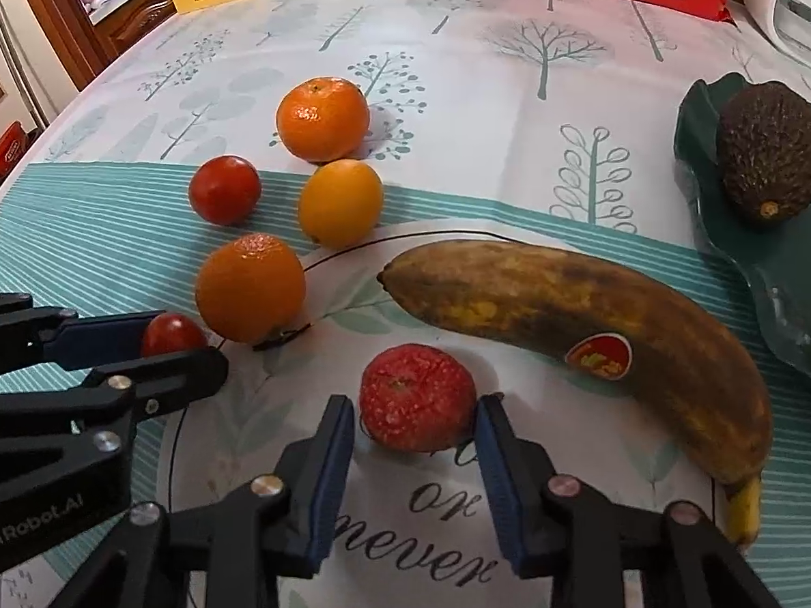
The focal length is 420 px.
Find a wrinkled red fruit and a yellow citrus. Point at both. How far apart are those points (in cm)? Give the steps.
Wrinkled red fruit: at (417, 396), depth ≈ 10.7 cm
Yellow citrus: at (340, 202), depth ≈ 15.0 cm
Gap across the image ≈ 6.7 cm
Depth gap = 15.0 − 10.7 = 4.3 cm
Total distance = √(gap across the image² + depth gap²) = √(6.7² + 4.3²) = 8.0 cm
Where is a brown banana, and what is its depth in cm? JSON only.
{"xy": [583, 320], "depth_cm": 11.0}
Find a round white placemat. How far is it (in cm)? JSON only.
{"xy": [446, 511], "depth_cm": 11.5}
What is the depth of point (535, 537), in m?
0.07
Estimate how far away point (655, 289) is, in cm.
10.8
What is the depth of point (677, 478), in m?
0.11
